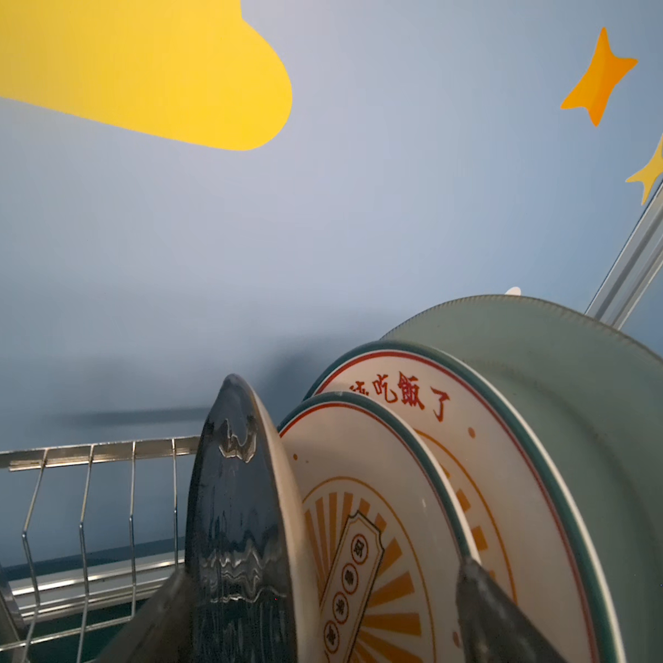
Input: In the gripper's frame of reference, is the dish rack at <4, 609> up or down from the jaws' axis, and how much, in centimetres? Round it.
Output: down by 15 centimetres
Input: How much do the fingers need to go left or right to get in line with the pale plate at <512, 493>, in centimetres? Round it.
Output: right by 6 centimetres
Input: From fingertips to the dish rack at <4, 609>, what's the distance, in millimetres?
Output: 267 millimetres
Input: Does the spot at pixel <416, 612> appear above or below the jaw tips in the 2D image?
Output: below
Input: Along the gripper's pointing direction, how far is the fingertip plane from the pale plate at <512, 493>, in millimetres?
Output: 18 millimetres
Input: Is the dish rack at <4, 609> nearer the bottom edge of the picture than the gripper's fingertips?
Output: yes
